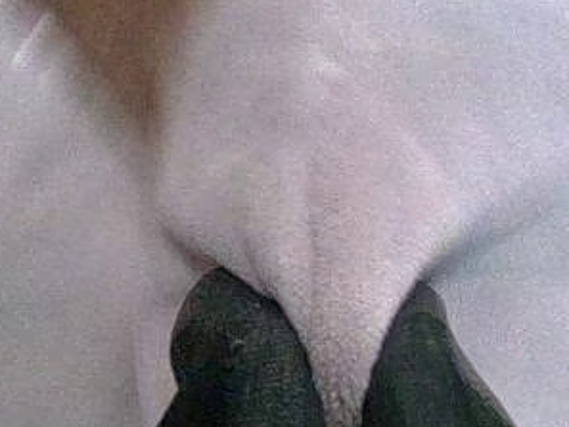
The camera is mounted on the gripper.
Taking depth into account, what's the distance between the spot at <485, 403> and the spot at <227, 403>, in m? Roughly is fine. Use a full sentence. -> The vector from the spot at <485, 403> to the spot at <227, 403> has a length of 0.02 meters.
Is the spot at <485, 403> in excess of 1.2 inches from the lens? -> Yes.
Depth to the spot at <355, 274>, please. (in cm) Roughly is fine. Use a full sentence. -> From where the picture was taken, the spot at <355, 274> is about 8 centimeters away.
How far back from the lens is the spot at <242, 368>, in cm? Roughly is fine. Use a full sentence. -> Seen from the camera, the spot at <242, 368> lies at a depth of 7 centimeters.
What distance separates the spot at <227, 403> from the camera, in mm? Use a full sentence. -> The depth of the spot at <227, 403> is 67 millimeters.
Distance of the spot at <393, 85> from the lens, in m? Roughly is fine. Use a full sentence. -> The z-distance from the camera to the spot at <393, 85> is 0.11 meters.
